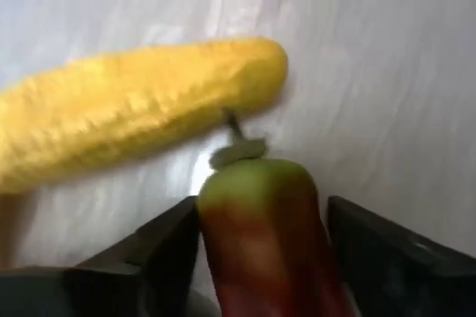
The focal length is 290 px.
Input: Taking the top-left corner as the origin, which would have the maximum y pixel coordinate, the yellow corn cob at <122, 106> or the dark-red pepper at <257, 238>?
Output: the dark-red pepper
Input: If you guide a person facing the camera toward the yellow corn cob at <122, 106> by clock directions, with 12 straight ahead, is it closer to 9 o'clock or 3 o'clock?
Output: 3 o'clock
Input: After rotating this photo by 180 degrees, is the dark-red pepper at <257, 238> to the left or right of the yellow corn cob at <122, 106>?
Output: left
